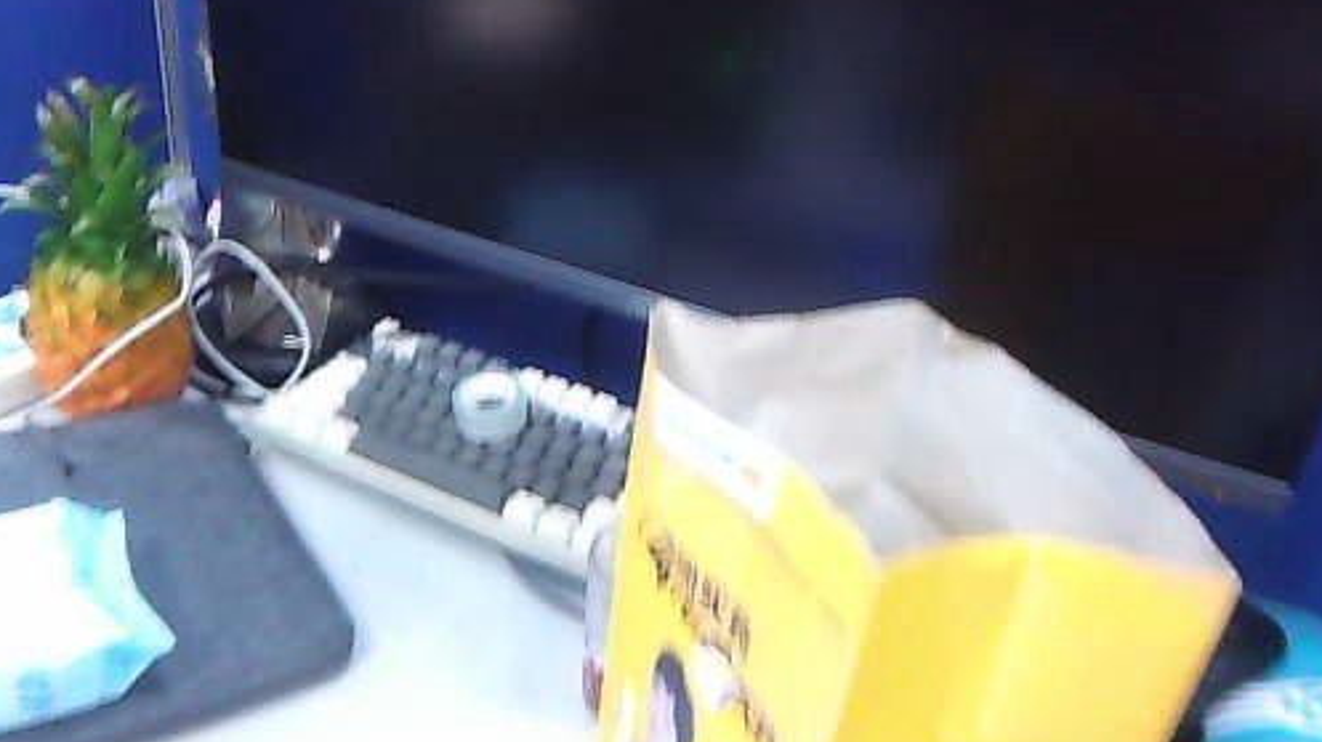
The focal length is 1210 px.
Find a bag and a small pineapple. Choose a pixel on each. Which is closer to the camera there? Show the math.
Bag: at (916, 610), depth ≈ 28.7 cm
Small pineapple: at (99, 277), depth ≈ 76.9 cm
Depths: 28.7 < 76.9
Closer: bag
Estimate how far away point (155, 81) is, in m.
0.956
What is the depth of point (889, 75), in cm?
53.0
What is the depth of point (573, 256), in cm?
65.9
